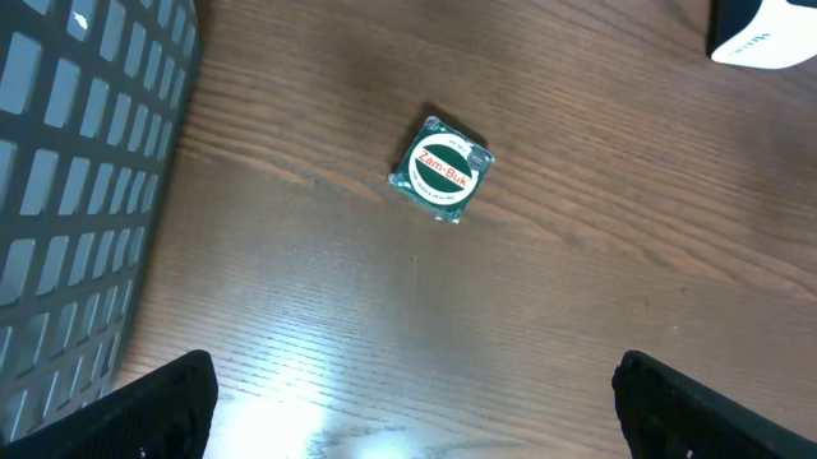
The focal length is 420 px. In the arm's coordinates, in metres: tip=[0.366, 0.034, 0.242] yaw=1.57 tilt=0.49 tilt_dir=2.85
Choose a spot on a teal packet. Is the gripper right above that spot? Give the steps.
Teal packet: at (438, 176)
Going straight down, the gripper lands at: (363, 275)
Error right in the image ≈ 0.056 m
Error up in the image ≈ 0.079 m
Image right, in the arm's axes = (cos(yaw), sin(yaw)) = (cos(1.57), sin(1.57)) = (0.001, 1.000)
Image up, in the arm's axes = (-sin(yaw), cos(yaw)) = (-1.000, 0.001)
Move = error right · image right + error up · image up = 0.056 · (0.001, 1.000) + 0.079 · (-1.000, 0.001) = (-0.079, 0.056) m
Goal = tip + move = (0.366, 0.034) + (-0.079, 0.056) = (0.287, 0.090) m
Length of the move = √((-0.079)² + 0.056²) = 0.097 m
Lined up (within 0.02 m)? 0.097 ≥ 0.02, so no
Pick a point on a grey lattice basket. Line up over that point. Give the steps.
Grey lattice basket: at (100, 55)
Going straight down, the gripper lands at: (363, 275)
Error right in the image ≈ -0.121 m
Error up in the image ≈ 0.110 m
Image right, in the arm's axes = (cos(yaw), sin(yaw)) = (cos(1.57), sin(1.57)) = (0.001, 1.000)
Image up, in the arm's axes = (-sin(yaw), cos(yaw)) = (-1.000, 0.001)
Move = error right · image right + error up · image up = -0.121 · (0.001, 1.000) + 0.110 · (-1.000, 0.001) = (-0.110, -0.121) m
Goal = tip + move = (0.366, 0.034) + (-0.110, -0.121) = (0.256, -0.087) m
Length of the move = √((-0.110)² + (-0.121)²) = 0.164 m
Lined up already (within 0.02 m)? 0.164 ≥ 0.02, so no
